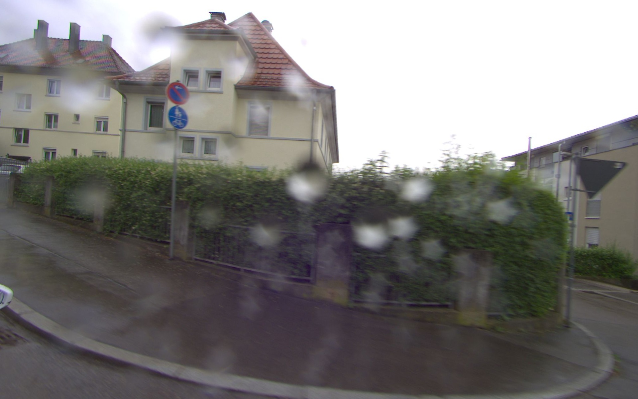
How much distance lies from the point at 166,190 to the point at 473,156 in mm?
5889

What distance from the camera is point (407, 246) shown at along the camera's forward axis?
4.85 m

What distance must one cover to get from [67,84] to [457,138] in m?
33.0

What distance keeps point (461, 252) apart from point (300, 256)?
8.04 feet

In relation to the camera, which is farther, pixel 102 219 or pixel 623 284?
pixel 623 284

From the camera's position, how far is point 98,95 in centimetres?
2734

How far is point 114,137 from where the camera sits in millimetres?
27163

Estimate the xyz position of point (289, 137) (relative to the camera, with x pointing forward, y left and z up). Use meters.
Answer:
(13.91, 1.30, 2.90)

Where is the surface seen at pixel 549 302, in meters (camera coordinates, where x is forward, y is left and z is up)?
(5.85, -4.09, -1.62)

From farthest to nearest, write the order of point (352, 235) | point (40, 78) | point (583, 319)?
point (40, 78) > point (583, 319) > point (352, 235)

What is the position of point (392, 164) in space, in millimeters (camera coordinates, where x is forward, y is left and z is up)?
(5147, -1127, 672)

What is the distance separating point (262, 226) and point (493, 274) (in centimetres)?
373

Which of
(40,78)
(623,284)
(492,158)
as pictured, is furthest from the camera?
(40,78)

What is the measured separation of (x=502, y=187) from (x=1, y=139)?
36810mm

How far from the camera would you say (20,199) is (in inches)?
446

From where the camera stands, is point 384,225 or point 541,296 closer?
point 384,225

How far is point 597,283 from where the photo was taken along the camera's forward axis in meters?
14.6

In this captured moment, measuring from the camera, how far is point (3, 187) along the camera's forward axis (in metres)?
12.8

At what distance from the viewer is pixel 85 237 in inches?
309

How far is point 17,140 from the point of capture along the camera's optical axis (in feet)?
91.4

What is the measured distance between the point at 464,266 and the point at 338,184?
2245 millimetres

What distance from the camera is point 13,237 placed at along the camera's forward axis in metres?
6.57

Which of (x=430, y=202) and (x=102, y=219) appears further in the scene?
(x=102, y=219)
